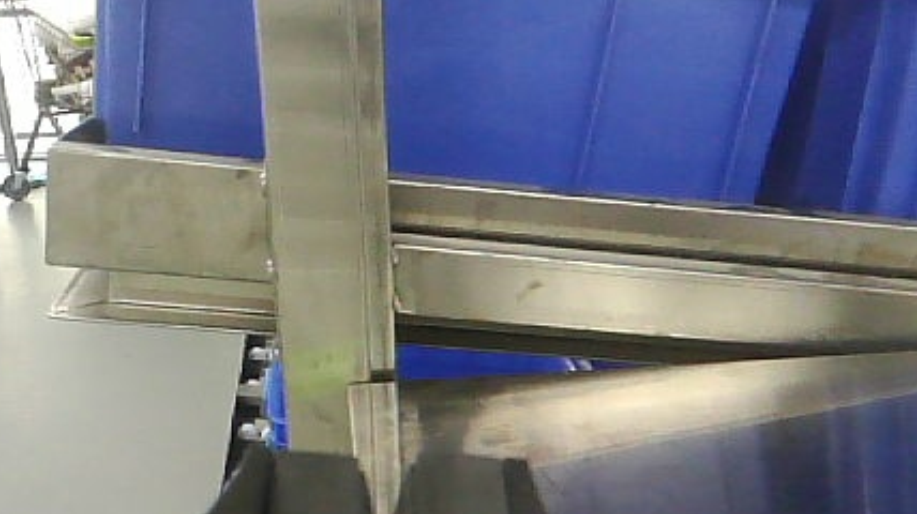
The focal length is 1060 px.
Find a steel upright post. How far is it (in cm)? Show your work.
Position in the image: (322, 148)
Edge pixels: (267, 172), (387, 166)
Apparent size = √((387 − 267)² + (172 − 166)²) = 120 px
Real size ≈ 6.1 cm
Distance = focal length × real size ÷ apparent size = 1060 × 6.1 ÷ 120 = 53.9 cm
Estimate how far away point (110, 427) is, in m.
2.117
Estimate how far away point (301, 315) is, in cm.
55.2
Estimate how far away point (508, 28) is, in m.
0.656
